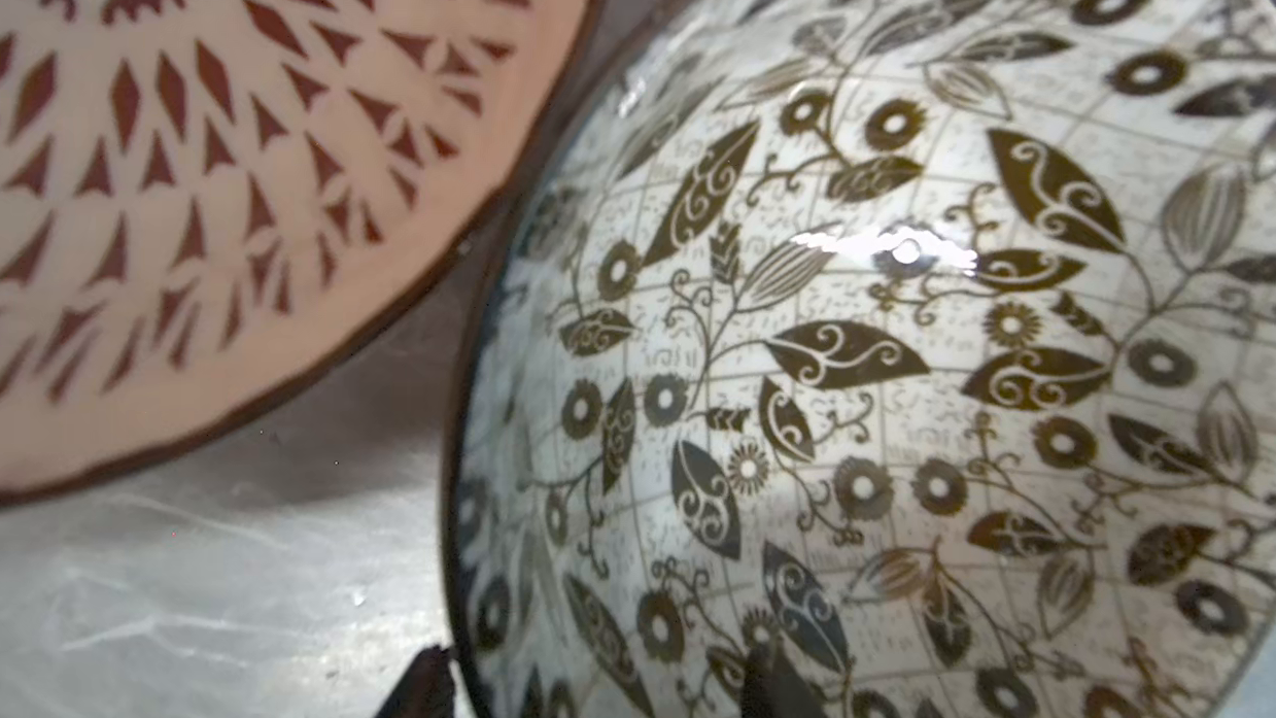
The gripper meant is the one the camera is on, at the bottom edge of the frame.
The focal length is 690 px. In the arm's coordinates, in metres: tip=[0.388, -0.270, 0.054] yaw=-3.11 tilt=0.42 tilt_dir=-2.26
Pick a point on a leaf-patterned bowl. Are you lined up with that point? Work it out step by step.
Leaf-patterned bowl: at (907, 387)
Going straight down, the gripper lands at: (602, 685)
Error right in the image ≈ 0.062 m
Error up in the image ≈ 0.029 m
Image right, in the arm's axes = (cos(yaw), sin(yaw)) = (cos(-3.11), sin(-3.11)) = (-1.000, -0.032)
Image up, in the arm's axes = (-sin(yaw), cos(yaw)) = (0.032, -1.000)
Move = error right × image right + error up × image up = 0.062 × (-1.000, -0.032) + 0.029 × (0.032, -1.000) = (-0.061, -0.031) m
New position = tip + move = (0.388, -0.270) + (-0.061, -0.031) = (0.327, -0.301) m
Distance to move = √((-0.061)² + (-0.031)²) = 0.068 m
Lined up (within 0.02 m)? 0.068 ≥ 0.02, so no
